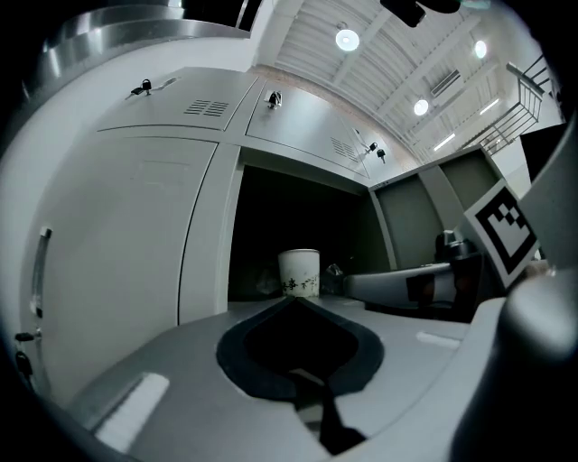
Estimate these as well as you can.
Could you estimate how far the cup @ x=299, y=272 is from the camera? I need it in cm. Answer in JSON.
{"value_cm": 19.5}
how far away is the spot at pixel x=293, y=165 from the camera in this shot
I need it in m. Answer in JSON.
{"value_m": 0.201}
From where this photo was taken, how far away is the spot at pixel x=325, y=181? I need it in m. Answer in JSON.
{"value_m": 0.232}
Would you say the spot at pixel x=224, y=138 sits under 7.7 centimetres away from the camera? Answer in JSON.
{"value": false}
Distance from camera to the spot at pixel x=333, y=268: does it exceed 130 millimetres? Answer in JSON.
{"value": true}
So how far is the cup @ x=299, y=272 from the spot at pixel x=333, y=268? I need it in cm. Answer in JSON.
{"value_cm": 9.5}
